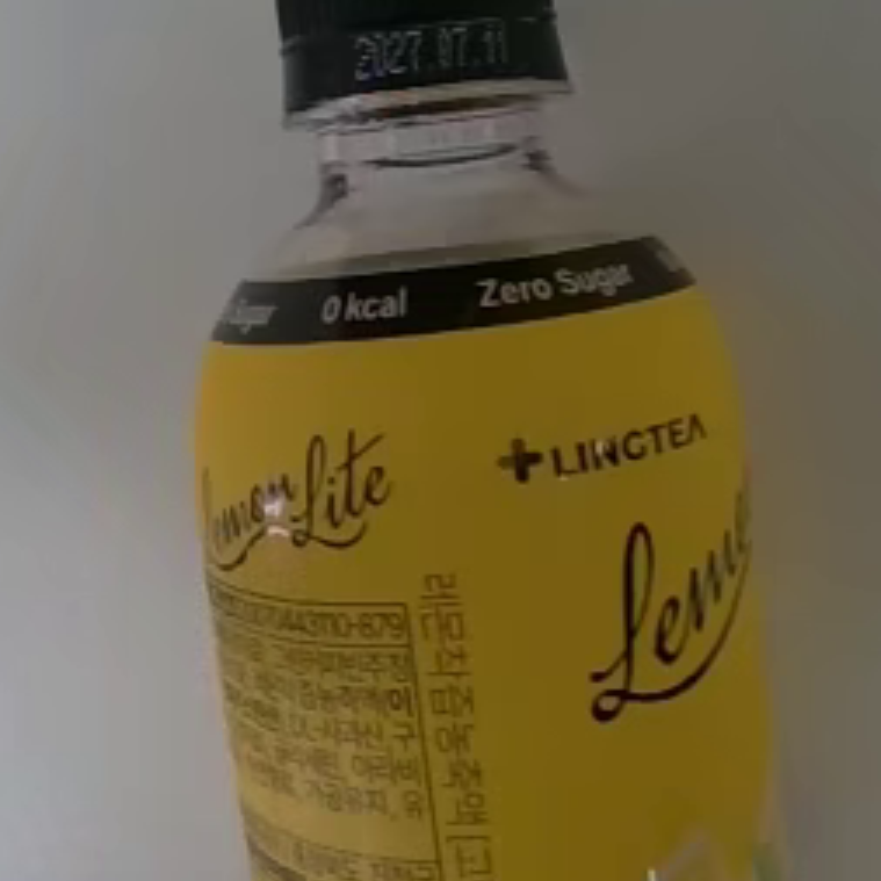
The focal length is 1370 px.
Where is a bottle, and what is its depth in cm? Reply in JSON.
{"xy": [513, 795], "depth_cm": 13.2}
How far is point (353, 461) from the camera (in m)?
0.13
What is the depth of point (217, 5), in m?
0.20
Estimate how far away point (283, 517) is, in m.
0.14
